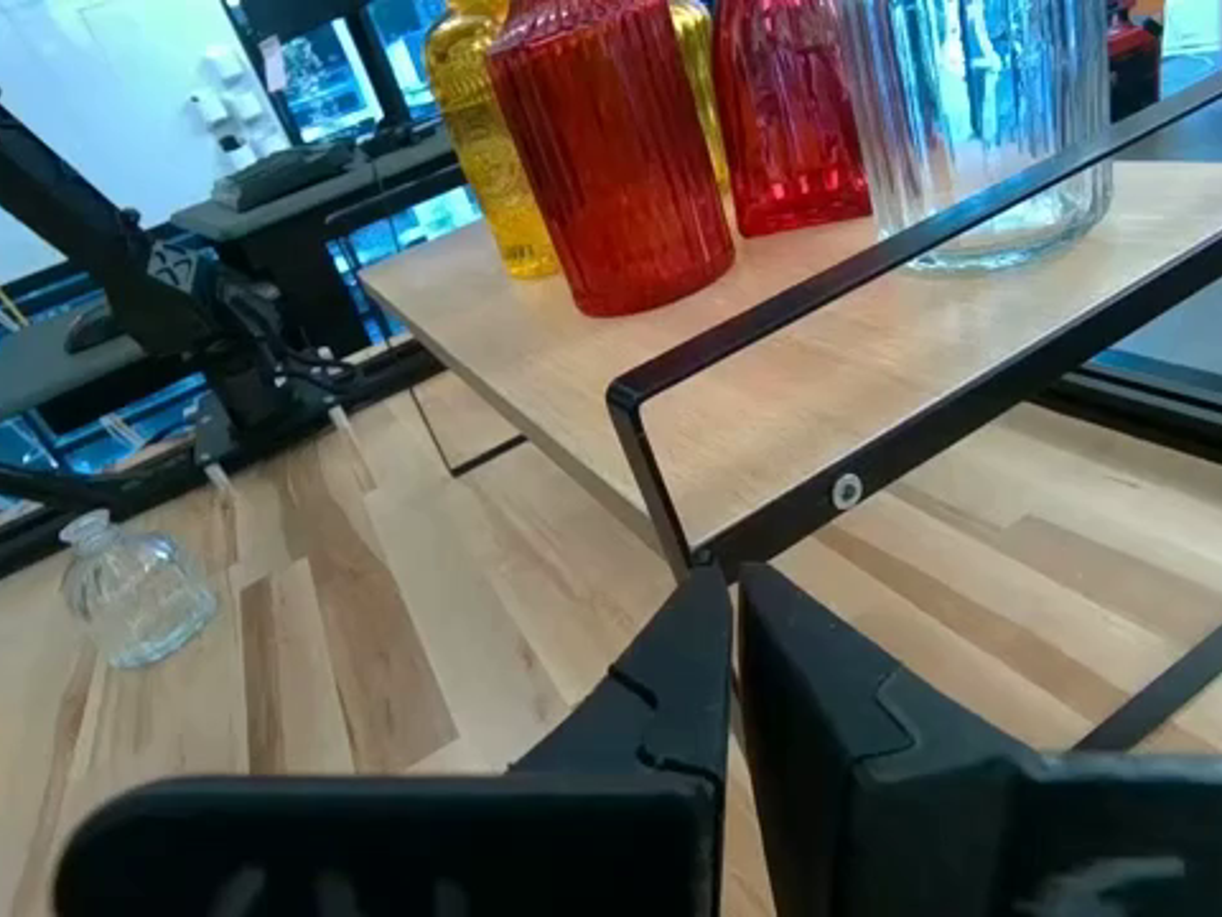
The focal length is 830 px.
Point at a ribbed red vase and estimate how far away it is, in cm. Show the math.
Position in the image: (586, 67)
Endpoints: (527, 170), (696, 122)
Size in pixels = √((696 - 527)² + (170 - 122)²) = 176 px
True size ≈ 5.7 cm
Depth = focal length × true size / size in pixels = 830 × 5.7 / 176 = 26.9 cm
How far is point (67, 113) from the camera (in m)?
2.439
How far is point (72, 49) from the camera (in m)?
2.405
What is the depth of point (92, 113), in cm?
246.4
